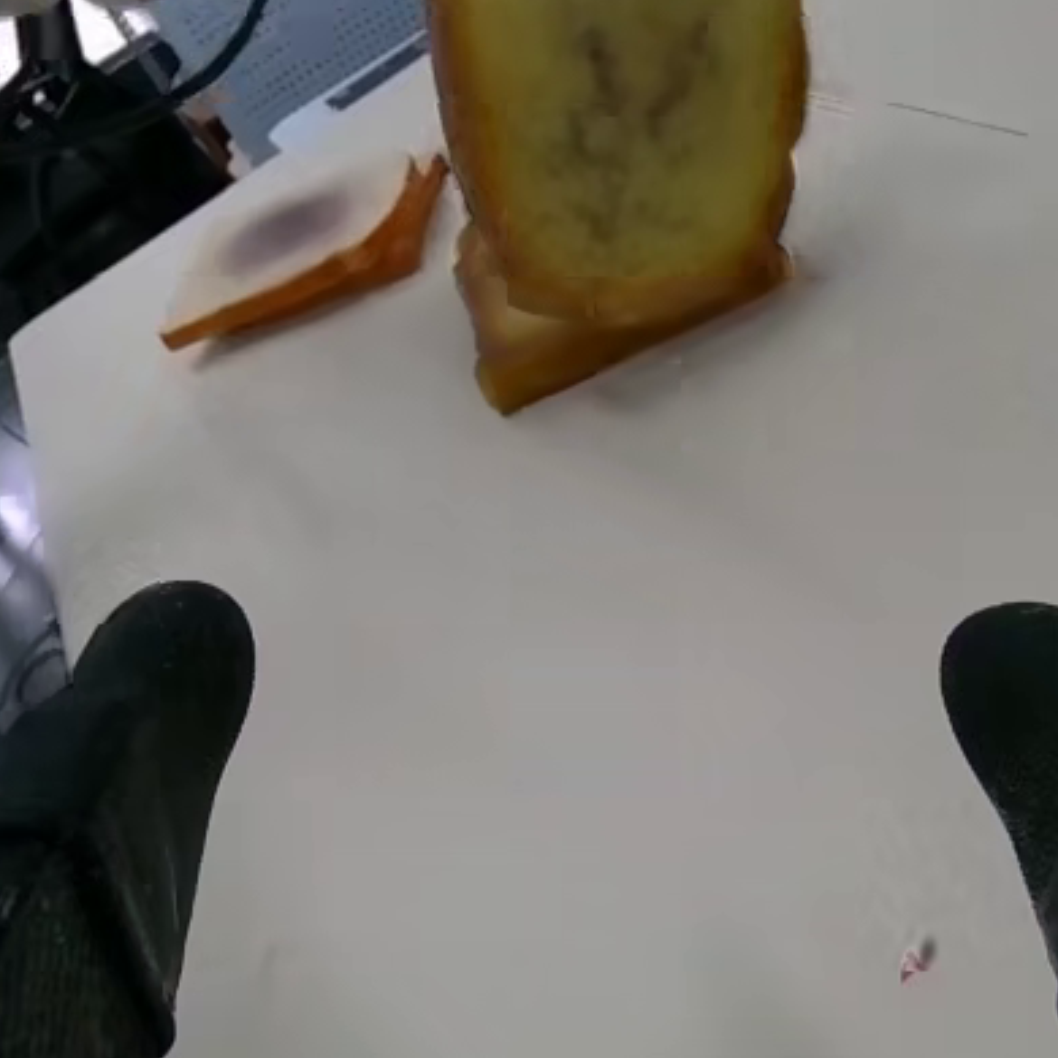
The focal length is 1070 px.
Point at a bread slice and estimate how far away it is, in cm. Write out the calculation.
Location: (619, 66)
Edges: (446, 127), (801, 127)
Span in the image = 801 - 446 = 355 px
Actual span ~ 12.1 cm
Depth = focal length * actual span / span in the image = 1070 * 12.1 / 355 = 36.5 cm
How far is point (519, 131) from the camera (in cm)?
34.3
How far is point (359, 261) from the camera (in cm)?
52.1
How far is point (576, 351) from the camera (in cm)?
39.6
